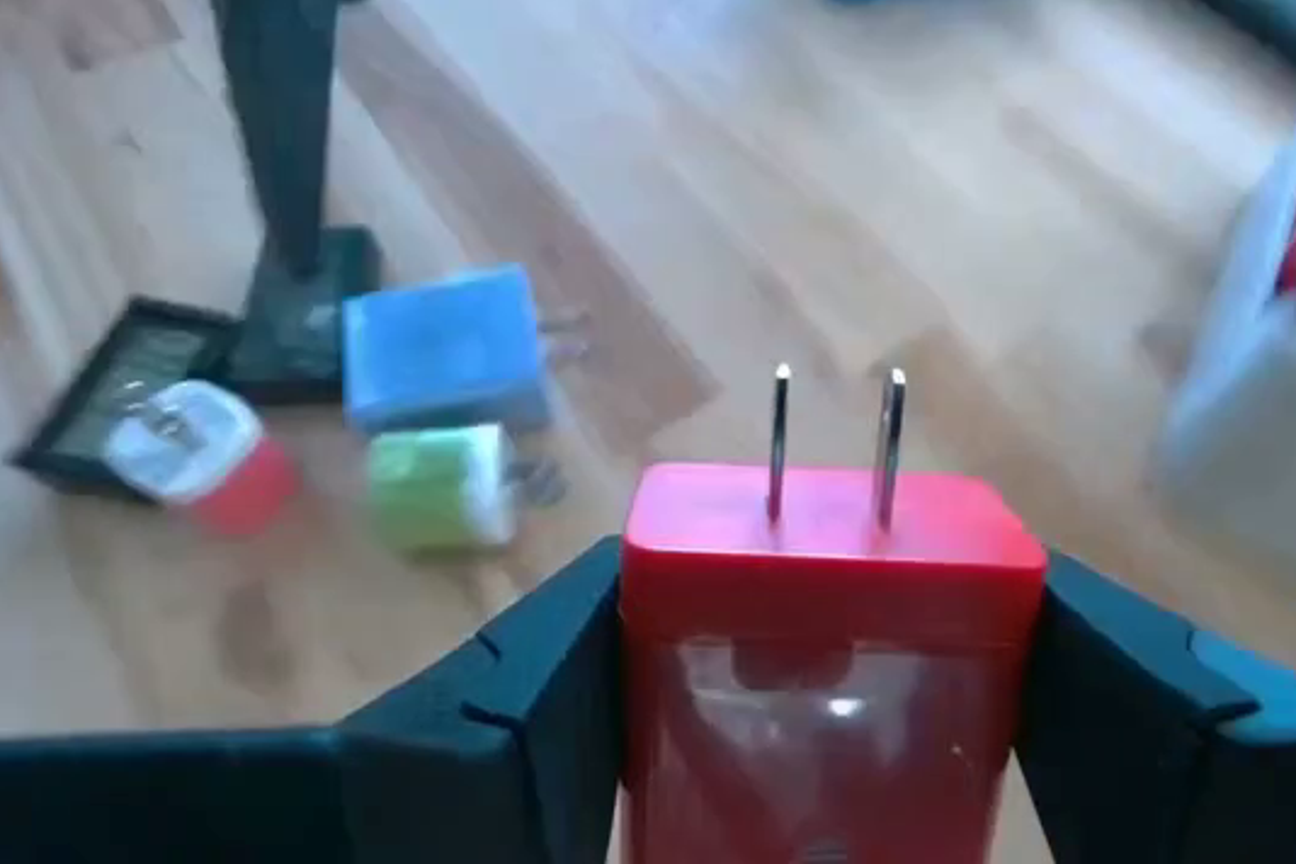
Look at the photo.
What gripper opening do I need for the green block located at <438, 484>, in centimeters? Roughly is fine. Tell me briefly.
Answer:
4 cm wide.
depth from camera for the blue block located at <452, 350>
[centimeters] Roughly is fine. Tell me briefly.
Answer:
It's 23 cm away.
I want to know how far the red plug block located at <836, 627> is from the camera. [centimeters] Roughly is fine. Tell me briefly.
Answer:
Estimated at 8 cm.
